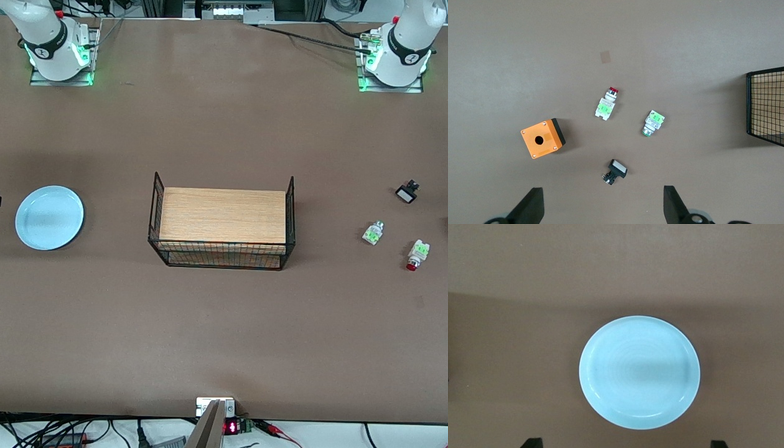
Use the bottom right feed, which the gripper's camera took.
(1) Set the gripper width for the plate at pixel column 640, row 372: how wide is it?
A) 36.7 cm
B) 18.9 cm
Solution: B
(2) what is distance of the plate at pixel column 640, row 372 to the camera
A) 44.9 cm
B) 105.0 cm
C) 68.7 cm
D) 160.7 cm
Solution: A
